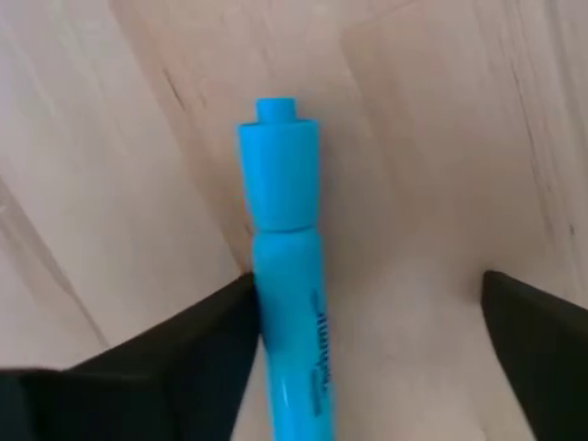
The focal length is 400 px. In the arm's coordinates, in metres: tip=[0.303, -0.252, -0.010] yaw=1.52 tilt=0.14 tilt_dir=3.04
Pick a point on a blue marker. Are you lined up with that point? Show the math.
Blue marker: at (278, 140)
Spot straight below the gripper: (376, 292)
Gap right in the picture ≈ -0.022 m
Gap up in the picture ≈ 0.042 m
Picture right, in the arm's axes = (cos(yaw), sin(yaw)) = (cos(1.52), sin(1.52)) = (0.051, 0.999)
Picture up, in the arm's axes = (-sin(yaw), cos(yaw)) = (-0.999, 0.051)
Move = gap right × picture right + gap up × picture up = -0.022 × (0.051, 0.999) + 0.042 × (-0.999, 0.051) = (-0.043, -0.020) m
Target = tip + move = (0.303, -0.252) + (-0.043, -0.020) = (0.260, -0.272) m
Distance to move = √((-0.043)² + (-0.020)²) = 0.047 m
Lined up (within 0.02 m)? 0.047 ≥ 0.02, so no
